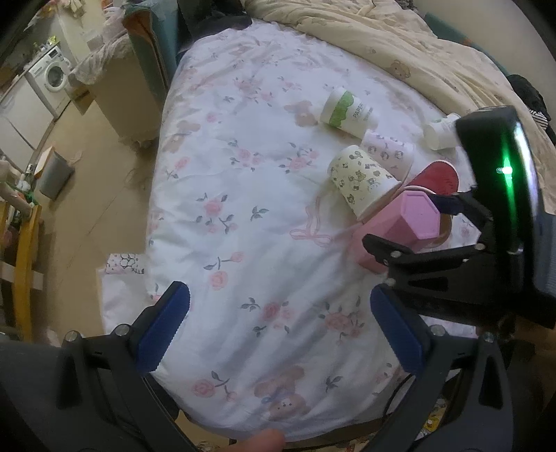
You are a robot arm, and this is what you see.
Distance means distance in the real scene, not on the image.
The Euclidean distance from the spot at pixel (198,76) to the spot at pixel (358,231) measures 40.5cm.
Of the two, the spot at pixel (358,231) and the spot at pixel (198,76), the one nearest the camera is the spot at pixel (358,231).
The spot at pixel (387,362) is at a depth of 17.5cm.
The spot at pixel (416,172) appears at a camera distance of 29.4cm.
